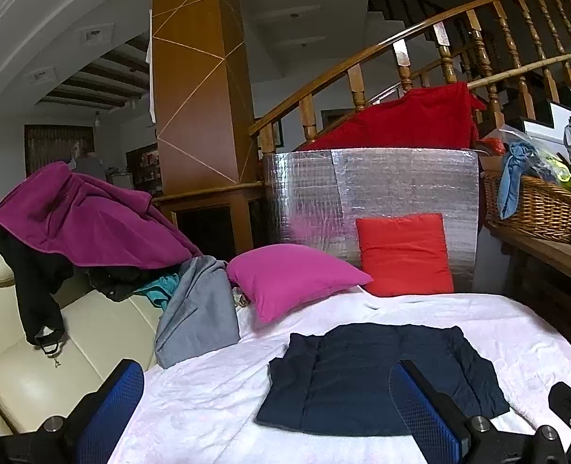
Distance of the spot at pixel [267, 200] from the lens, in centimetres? 135.0 cm
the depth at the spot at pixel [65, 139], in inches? 138.0 in
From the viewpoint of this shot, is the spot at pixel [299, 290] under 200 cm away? Yes
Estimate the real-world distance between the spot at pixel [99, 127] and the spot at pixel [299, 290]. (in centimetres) 512.4 cm
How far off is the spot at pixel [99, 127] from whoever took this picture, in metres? 4.153 m
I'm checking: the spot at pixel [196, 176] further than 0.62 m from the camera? Yes
